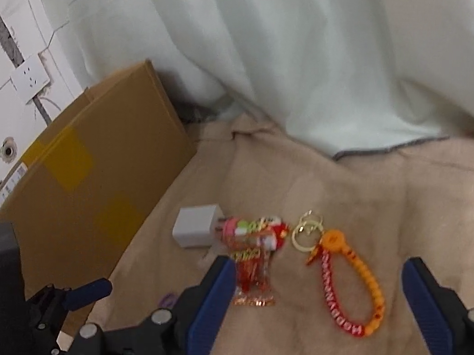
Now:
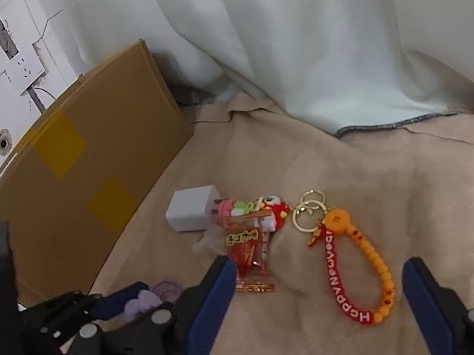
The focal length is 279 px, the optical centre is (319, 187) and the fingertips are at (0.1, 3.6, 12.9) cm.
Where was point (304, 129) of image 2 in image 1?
[304, 151]
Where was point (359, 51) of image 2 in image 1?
[357, 77]
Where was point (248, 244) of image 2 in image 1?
[250, 262]
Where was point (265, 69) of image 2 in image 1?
[267, 92]
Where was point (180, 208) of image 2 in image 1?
[186, 225]
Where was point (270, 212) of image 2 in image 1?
[271, 232]
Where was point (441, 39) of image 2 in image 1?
[433, 70]
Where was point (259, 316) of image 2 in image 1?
[260, 328]
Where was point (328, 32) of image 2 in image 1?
[327, 58]
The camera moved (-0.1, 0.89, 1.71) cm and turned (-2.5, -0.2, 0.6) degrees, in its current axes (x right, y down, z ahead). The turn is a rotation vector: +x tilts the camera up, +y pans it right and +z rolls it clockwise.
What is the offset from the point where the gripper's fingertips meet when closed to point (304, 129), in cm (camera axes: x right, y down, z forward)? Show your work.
Same point in image 1: (304, 151)
Lens distortion: too large to triangulate
Estimated depth ≈ 30.4 cm
Right of the camera = (x - centre x) × depth / focal length = (304 - 319) × 30.4 / 279 = -1.6 cm
Down from the camera = (y - centre y) × depth / focal length = (129 - 187) × 30.4 / 279 = -6.3 cm
From the fingertips = (right, down, depth) - fingertips = (-1.6, -6.3, 30.4) - (0.1, 3.6, 12.9) = (-1.7, -9.9, 17.5) cm
Would closing now pinch that exact spot? no
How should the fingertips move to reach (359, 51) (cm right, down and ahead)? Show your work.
Same point in image 1: (357, 77)
Lens distortion: too large to triangulate
Estimated depth ≈ 27.8 cm
Right of the camera ≈ 4.3 cm
Down from the camera ≈ -14.9 cm
From the fingertips = (right, down, depth) - fingertips = (4.3, -14.9, 27.8) - (0.1, 3.6, 12.9) = (4.2, -18.5, 14.9) cm
Would closing now pinch that exact spot? no
